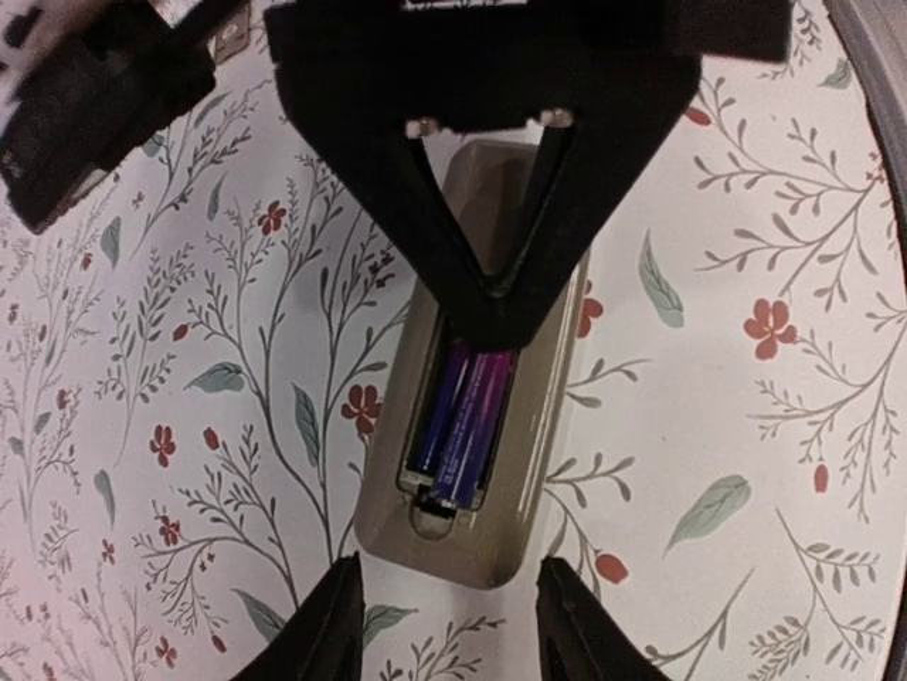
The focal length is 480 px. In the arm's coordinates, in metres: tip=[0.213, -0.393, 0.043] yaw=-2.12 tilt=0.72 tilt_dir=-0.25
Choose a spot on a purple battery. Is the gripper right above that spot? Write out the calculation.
Purple battery: pixel (458, 358)
Going straight down, the gripper lands at: (473, 556)
Gap right in the image ≈ -0.004 m
Gap up in the image ≈ 0.052 m
Image right, in the arm's axes = (cos(yaw), sin(yaw)) = (cos(-2.12), sin(-2.12)) = (-0.522, -0.853)
Image up, in the arm's axes = (-sin(yaw), cos(yaw)) = (0.853, -0.522)
Move = gap right × image right + gap up × image up = -0.004 × (-0.522, -0.853) + 0.052 × (0.853, -0.522) = (0.046, -0.024) m
Target = tip + move = (0.213, -0.393) + (0.046, -0.024) = (0.259, -0.417) m
Length of the move = √(0.046² + (-0.024)²) = 0.052 m
Lined up (within 0.02 m)? 0.052 ≥ 0.02, so no
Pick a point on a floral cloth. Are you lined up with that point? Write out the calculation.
Floral cloth: pixel (200, 327)
Going straight down, the gripper lands at: (473, 556)
Gap right in the image ≈ -0.118 m
Gap up in the image ≈ 0.073 m
Image right, in the arm's axes = (cos(yaw), sin(yaw)) = (cos(-2.12), sin(-2.12)) = (-0.522, -0.853)
Image up, in the arm's axes = (-sin(yaw), cos(yaw)) = (0.853, -0.522)
Move = gap right × image right + gap up × image up = -0.118 × (-0.522, -0.853) + 0.073 × (0.853, -0.522) = (0.124, 0.063) m
Target = tip + move = (0.213, -0.393) + (0.124, 0.063) = (0.337, -0.330) m
Length of the move = √(0.124² + 0.063²) = 0.139 m
Lined up (within 0.02 m)? 0.139 ≥ 0.02, so no
